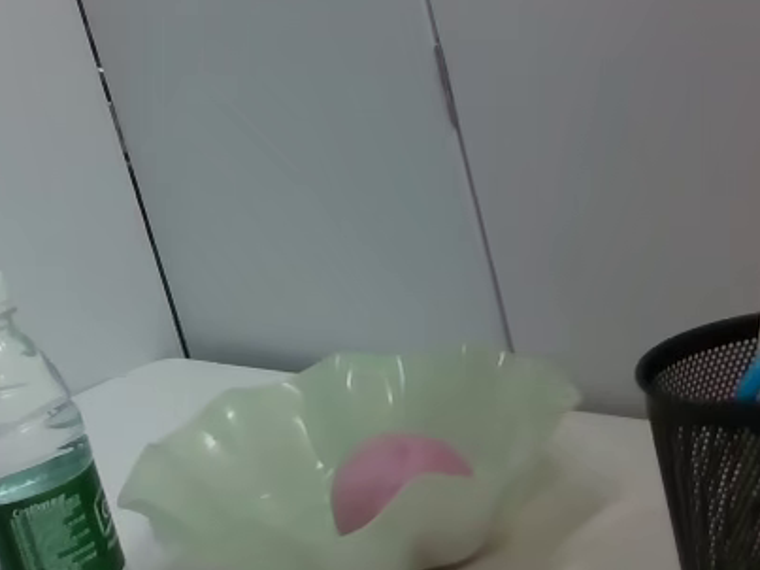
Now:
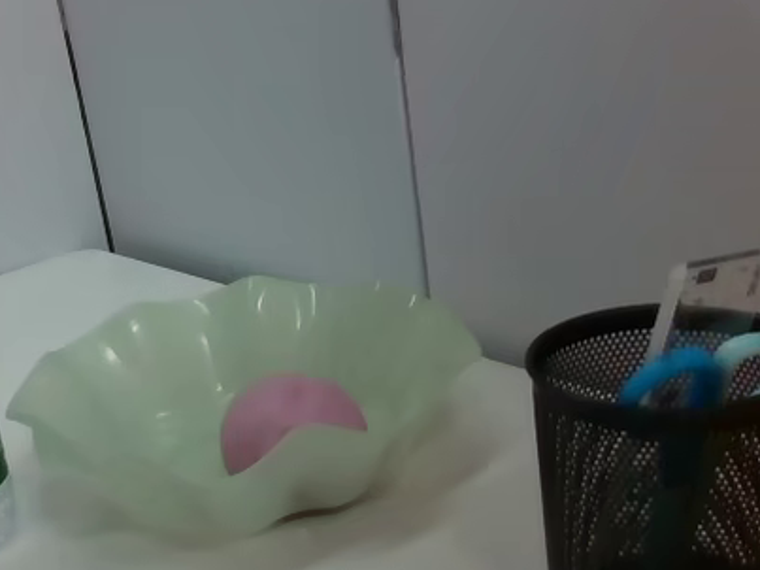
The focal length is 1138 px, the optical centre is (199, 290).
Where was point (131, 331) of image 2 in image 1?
[226, 417]
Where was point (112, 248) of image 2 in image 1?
[188, 355]
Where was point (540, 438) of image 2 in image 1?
[660, 454]
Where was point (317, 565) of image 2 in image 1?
out of view
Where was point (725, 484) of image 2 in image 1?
out of view
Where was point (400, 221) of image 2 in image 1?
[477, 287]
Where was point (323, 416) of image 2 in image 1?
[432, 471]
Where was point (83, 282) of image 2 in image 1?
[166, 387]
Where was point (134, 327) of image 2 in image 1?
[230, 413]
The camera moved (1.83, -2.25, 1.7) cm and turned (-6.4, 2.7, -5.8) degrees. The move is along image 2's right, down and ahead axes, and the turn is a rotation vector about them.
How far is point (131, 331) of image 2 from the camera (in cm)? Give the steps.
In image 1: (226, 417)
Lens distortion: small
Corrected for the turn = (226, 417) rotated by (6.4, -2.7, 5.8) degrees = (166, 289)
Shift in y = 289 - 331 = -42 px
Pixels from centre = 289 - 290 = -1 px
Depth = (focal length * move down - pixels from centre * move ahead) / shift = (1138 * (-2.25) - (-1) * 1.7) / (-42) = (-2560.5 - (-1.7)) / (-42) = -2558.8 / (-42) = 60.9 cm
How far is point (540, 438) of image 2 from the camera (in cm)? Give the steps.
In image 1: (660, 454)
Lens distortion: small
Corrected for the turn = (660, 454) rotated by (6.4, -2.7, 5.8) degrees = (582, 366)
Shift in y = 366 - 438 = -72 px
Pixels from centre = 366 - 290 = 76 px
Depth = (focal length * move down - pixels from centre * move ahead) / shift = (1138 * (-2.25) - 76 * 1.7) / (-72) = (-2560.5 - 129.2) / (-72) = -2689.7 / (-72) = 37.4 cm
